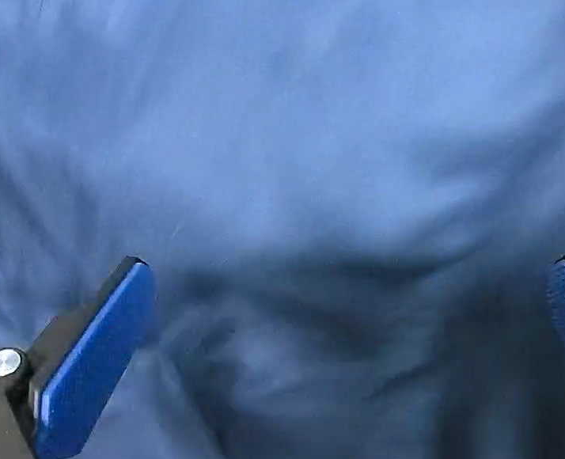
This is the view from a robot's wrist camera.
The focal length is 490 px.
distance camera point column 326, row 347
About 8.5 in.

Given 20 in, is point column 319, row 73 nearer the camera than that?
Yes.

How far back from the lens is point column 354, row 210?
About 7.9 in.

